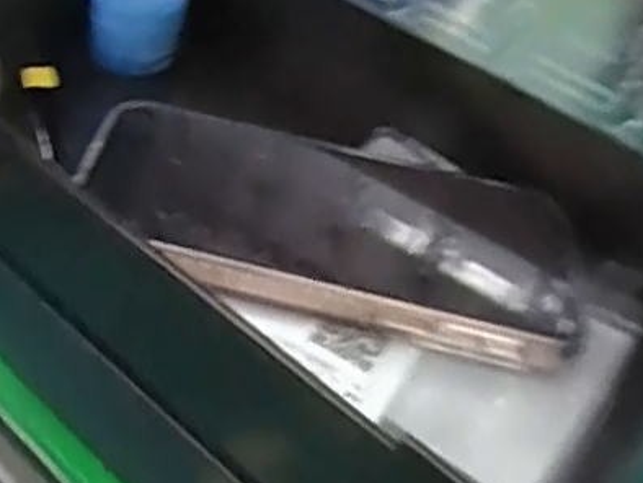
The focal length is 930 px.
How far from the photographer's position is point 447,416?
28.4 centimetres

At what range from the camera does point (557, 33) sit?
326 millimetres

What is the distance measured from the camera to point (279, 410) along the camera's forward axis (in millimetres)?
413

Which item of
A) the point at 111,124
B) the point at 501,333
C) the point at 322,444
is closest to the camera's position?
the point at 501,333

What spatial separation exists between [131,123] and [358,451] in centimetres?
17.9

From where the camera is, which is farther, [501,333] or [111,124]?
[111,124]

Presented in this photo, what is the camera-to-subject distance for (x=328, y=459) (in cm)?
42.2

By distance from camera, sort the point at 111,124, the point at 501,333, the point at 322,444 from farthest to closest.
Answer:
the point at 322,444
the point at 111,124
the point at 501,333

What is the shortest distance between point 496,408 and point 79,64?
0.650ft

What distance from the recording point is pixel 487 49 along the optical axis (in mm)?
347

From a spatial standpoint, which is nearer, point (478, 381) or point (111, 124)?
point (478, 381)

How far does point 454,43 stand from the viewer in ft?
1.165

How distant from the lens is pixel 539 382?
11.61 inches

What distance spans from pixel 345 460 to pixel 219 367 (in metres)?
0.069

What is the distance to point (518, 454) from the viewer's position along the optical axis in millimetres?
287

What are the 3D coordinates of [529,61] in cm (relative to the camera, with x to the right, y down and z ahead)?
(7.3, -6.5, 33.9)

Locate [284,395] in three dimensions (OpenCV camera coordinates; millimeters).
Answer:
(-17, 65, 410)

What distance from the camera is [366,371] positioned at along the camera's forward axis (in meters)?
0.280

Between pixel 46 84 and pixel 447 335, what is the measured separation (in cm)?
17.8

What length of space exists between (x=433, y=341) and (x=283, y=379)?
5.30 inches

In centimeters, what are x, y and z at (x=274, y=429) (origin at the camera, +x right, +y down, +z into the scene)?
(-2.1, 8.0, 41.6)
